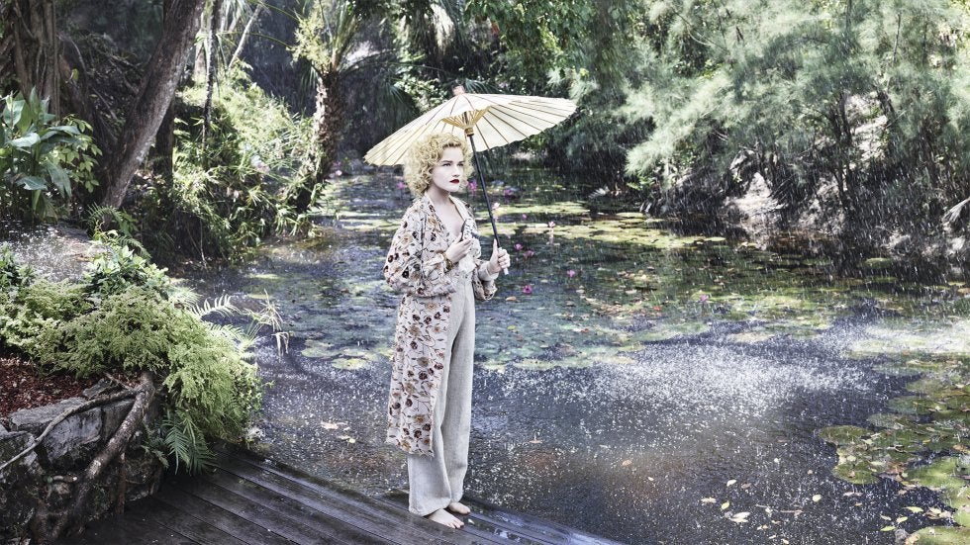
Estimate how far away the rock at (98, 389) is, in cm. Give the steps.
Edges: (85, 397), (111, 381)
Physical size ≈ 12.5 cm
Apparent size = √((111 - 85)² + (397 - 381)²) = 31 px
Focal length ≈ 930 px
Distance from the camera = focal length · physical size / apparent size = 930 · 12.5 / 31 = 375.0 cm
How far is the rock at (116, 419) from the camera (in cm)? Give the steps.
Edges: (134, 399), (106, 441)
Physical size ≈ 20.2 cm
Apparent size = √((134 - 106)² + (441 - 399)²) = 50 px
Distance from the camera = focal length · physical size / apparent size = 930 · 20.2 / 50 = 375.7 cm
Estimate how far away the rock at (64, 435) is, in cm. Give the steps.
Edges: (0, 442), (113, 431)
Physical size ≈ 43.2 cm
Apparent size = √((113 - 0)² + (442 - 431)²) = 114 px
Distance from the camera = focal length · physical size / apparent size = 930 · 43.2 / 114 = 352.4 cm
